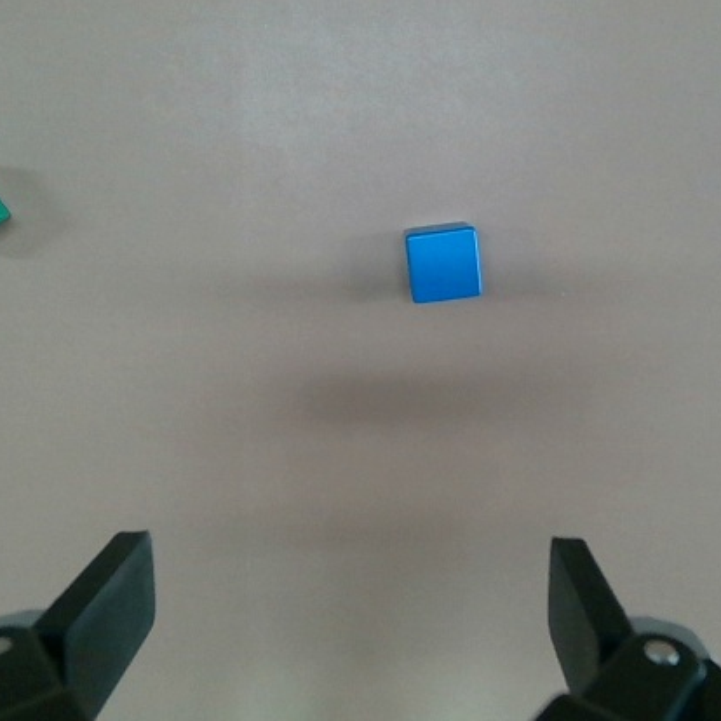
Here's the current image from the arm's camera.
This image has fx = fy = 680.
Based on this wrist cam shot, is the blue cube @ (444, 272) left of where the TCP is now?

no

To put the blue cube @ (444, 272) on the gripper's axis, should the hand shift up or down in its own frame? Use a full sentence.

In the gripper frame, pointing straight at the blue cube @ (444, 272) requires the gripper to move up.

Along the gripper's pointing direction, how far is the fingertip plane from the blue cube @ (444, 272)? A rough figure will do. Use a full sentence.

Along the gripper's pointing direction, the blue cube @ (444, 272) lies ahead of the fingertips by 32 cm.

